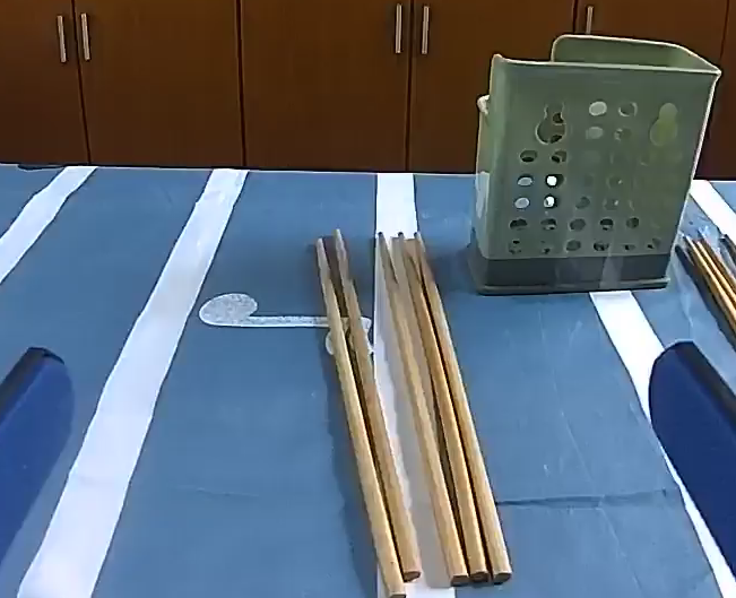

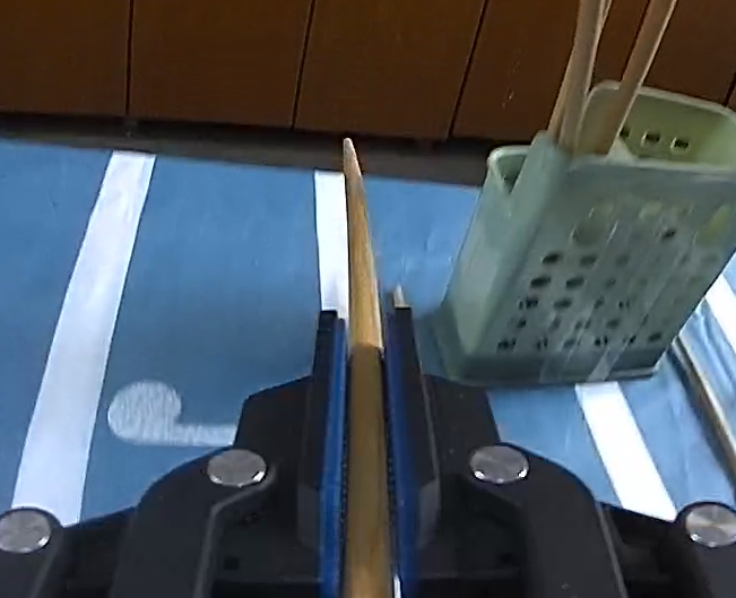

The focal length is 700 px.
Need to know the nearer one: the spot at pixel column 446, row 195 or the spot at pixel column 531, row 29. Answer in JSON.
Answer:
{"value": "spot at pixel column 446, row 195"}
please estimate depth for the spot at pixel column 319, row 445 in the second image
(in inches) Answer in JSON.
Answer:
{"value_in": 3.4}
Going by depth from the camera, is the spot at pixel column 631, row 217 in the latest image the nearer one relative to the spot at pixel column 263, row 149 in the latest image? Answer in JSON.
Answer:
{"value": true}
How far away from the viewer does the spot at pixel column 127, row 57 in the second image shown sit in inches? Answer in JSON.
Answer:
{"value_in": 53.3}
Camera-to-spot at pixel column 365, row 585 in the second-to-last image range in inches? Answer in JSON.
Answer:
{"value_in": 9.8}
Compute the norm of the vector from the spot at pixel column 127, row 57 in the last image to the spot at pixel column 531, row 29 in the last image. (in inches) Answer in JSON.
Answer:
{"value_in": 36.0}
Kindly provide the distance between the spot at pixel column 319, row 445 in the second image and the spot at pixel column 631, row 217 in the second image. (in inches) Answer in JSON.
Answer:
{"value_in": 9.0}
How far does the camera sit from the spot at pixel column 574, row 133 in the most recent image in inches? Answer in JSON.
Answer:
{"value_in": 9.4}
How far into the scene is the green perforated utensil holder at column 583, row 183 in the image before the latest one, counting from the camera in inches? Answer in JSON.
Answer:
{"value_in": 15.0}
